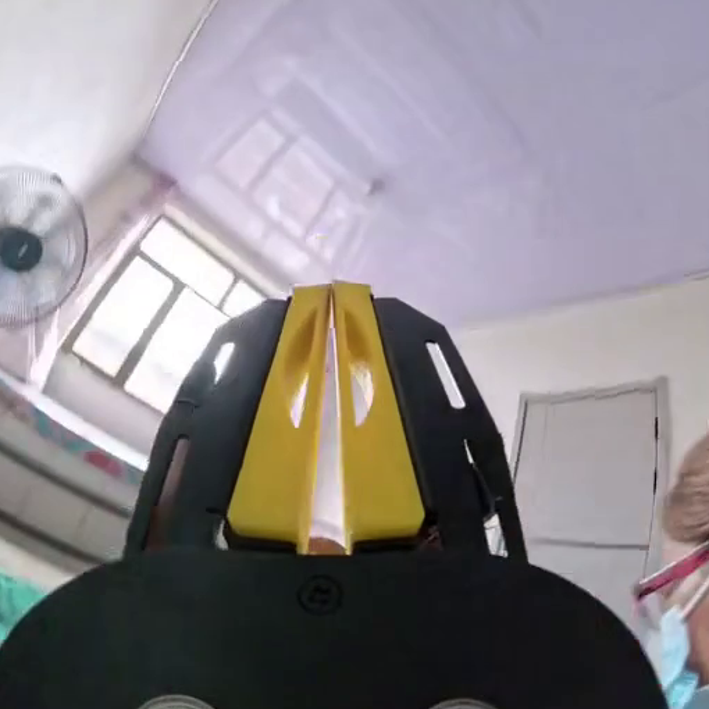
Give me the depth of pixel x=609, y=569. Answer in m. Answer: 2.808 metres
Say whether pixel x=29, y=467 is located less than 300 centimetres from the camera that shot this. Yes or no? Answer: yes
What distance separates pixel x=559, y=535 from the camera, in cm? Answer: 328.1 centimetres
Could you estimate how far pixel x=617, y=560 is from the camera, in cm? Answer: 280.1 centimetres
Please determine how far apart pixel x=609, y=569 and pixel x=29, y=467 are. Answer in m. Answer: 4.263 metres
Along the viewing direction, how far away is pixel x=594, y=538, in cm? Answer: 305.8 centimetres
